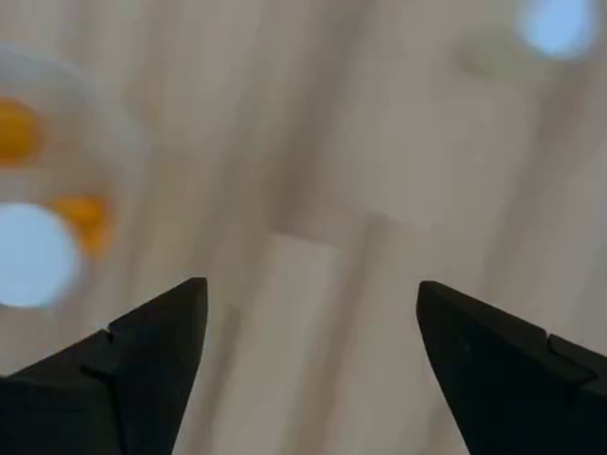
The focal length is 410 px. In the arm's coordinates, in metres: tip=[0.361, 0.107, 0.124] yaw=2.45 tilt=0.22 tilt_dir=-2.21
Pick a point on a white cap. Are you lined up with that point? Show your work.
White cap: at (18, 248)
Going straight down, the gripper lands at: (305, 235)
Error right in the image ≈ -0.118 m
Error up in the image ≈ 0.006 m (measured in the arm's xy plane; from this camera angle, the point appears below the landing spot)
Image right, in the arm's axes = (cos(yaw), sin(yaw)) = (cos(2.45), sin(2.45)) = (-0.770, 0.638)
Image up, in the arm's axes = (-sin(yaw), cos(yaw)) = (-0.638, -0.770)
Move = error right · image right + error up · image up = -0.118 · (-0.770, 0.638) + 0.006 · (-0.638, -0.770) = (0.087, -0.080) m
Goal = tip + move = (0.361, 0.107) + (0.087, -0.080) = (0.448, 0.027) m
Distance to move = √(0.087² + (-0.080)²) = 0.118 m
Lined up (within 0.02 m)? 0.118 ≥ 0.02, so no
